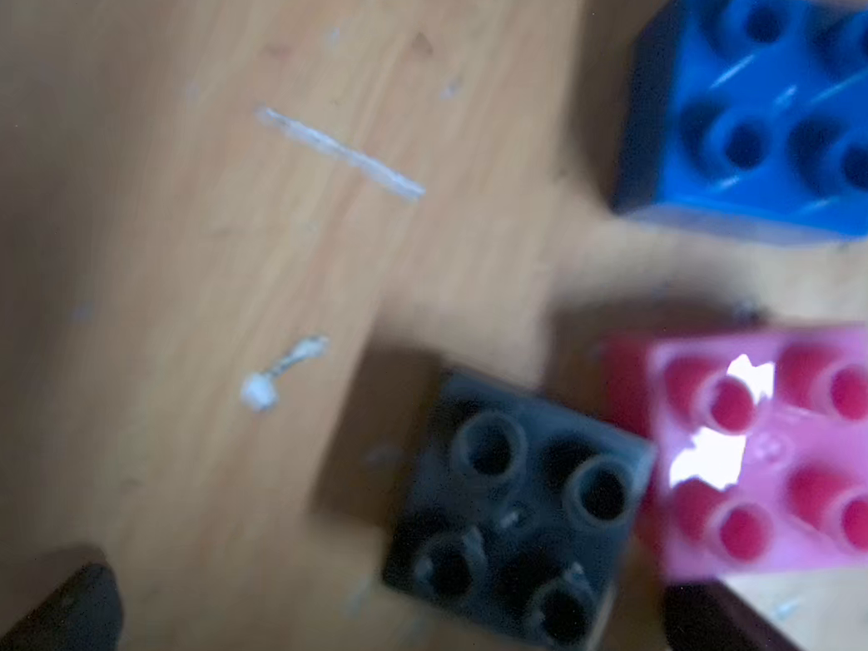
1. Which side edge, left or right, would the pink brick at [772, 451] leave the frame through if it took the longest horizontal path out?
left
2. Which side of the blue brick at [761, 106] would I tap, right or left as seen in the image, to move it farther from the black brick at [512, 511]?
left
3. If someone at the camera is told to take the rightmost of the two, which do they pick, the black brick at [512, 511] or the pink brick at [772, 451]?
the pink brick
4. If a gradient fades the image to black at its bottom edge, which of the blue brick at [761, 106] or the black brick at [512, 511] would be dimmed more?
the black brick
